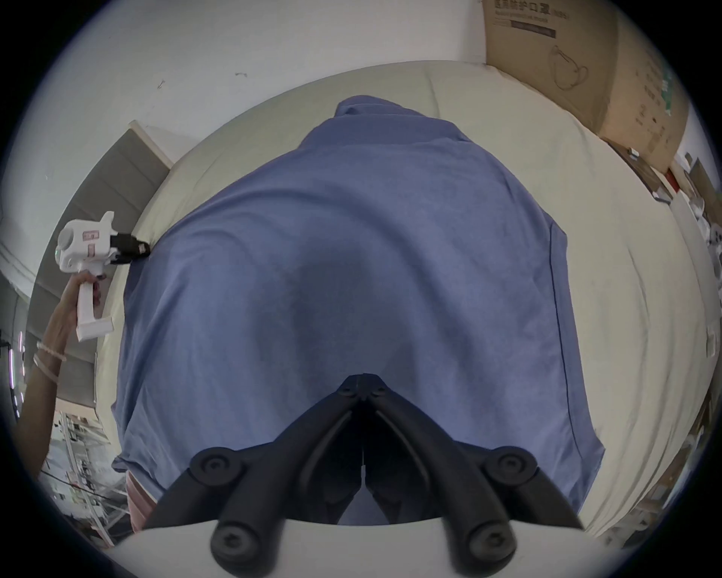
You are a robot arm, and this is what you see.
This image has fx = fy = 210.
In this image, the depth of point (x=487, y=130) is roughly 19.4 centimetres.
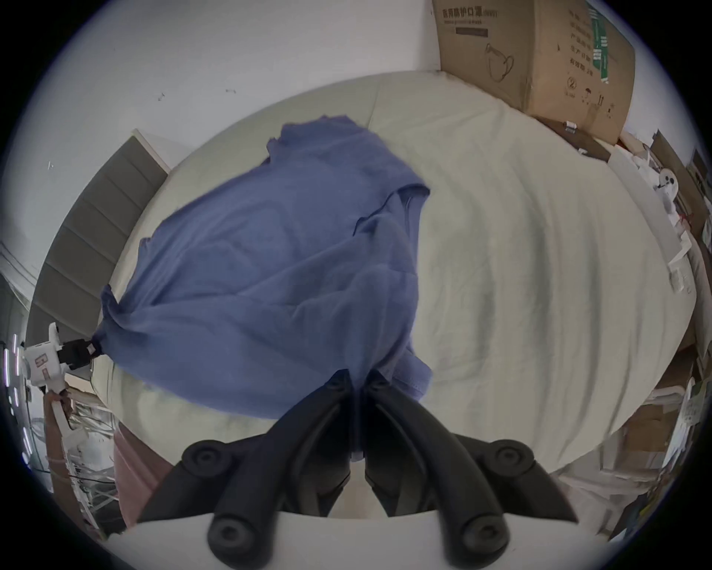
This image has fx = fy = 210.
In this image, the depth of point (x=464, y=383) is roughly 13.5 centimetres.
